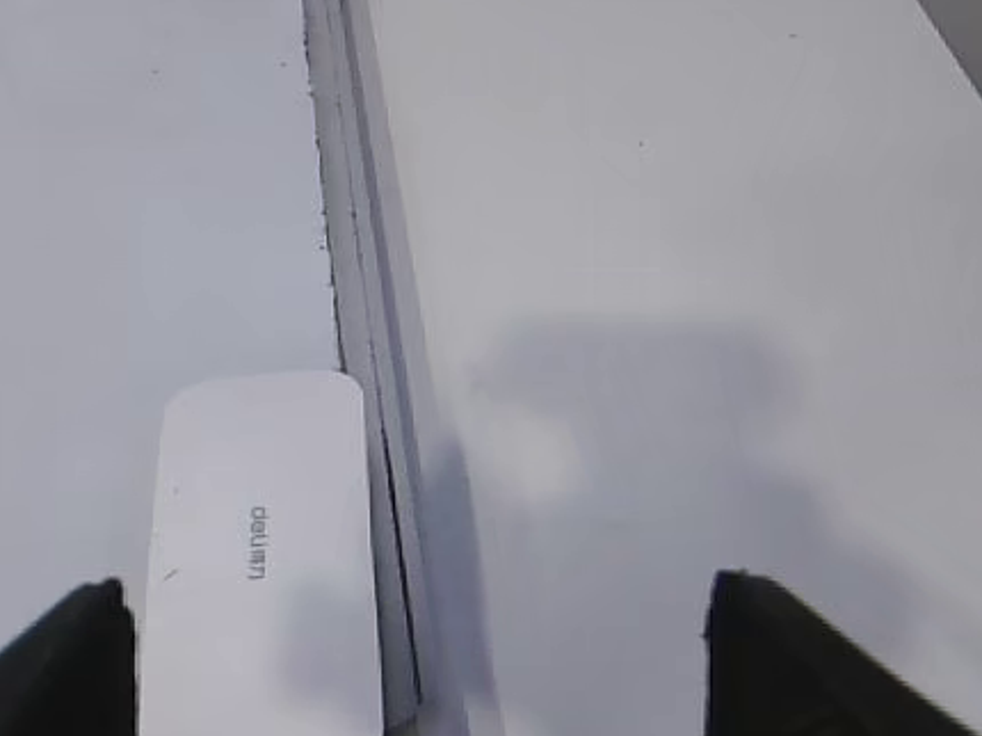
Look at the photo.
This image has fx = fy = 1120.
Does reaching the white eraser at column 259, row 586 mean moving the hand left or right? left
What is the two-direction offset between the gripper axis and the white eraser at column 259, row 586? 3.9cm to the left / 9.2cm down
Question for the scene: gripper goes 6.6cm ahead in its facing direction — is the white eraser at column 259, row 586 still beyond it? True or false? True
